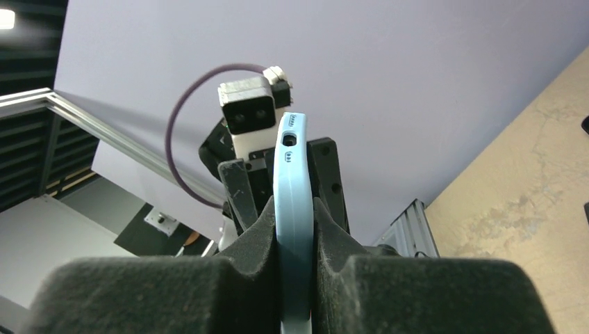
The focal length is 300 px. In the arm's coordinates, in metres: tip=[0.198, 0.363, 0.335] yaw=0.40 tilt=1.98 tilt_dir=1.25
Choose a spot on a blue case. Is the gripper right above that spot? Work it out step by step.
Blue case: at (293, 181)
Where the gripper would land: below the image
Gap right in the image ~ 0.014 m
Gap up in the image ~ -0.049 m (measured parallel to the ground, though from here the point appears above the landing spot)
Image right, in the arm's axes = (cos(yaw), sin(yaw)) = (cos(0.40), sin(0.40)) = (0.921, 0.389)
Image up, in the arm's axes = (-sin(yaw), cos(yaw)) = (-0.389, 0.921)
Move = gap right * image right + gap up * image up = 0.014 * (0.921, 0.389) + (-0.049) * (-0.389, 0.921) = (0.032, -0.040) m
New position = tip + move = (0.198, 0.363) + (0.032, -0.040) = (0.230, 0.323) m
Distance to move = sqrt(0.032**2 + (-0.040)**2) = 0.051 m
Lined up (within 0.02 m)? 0.051 >= 0.02, so no
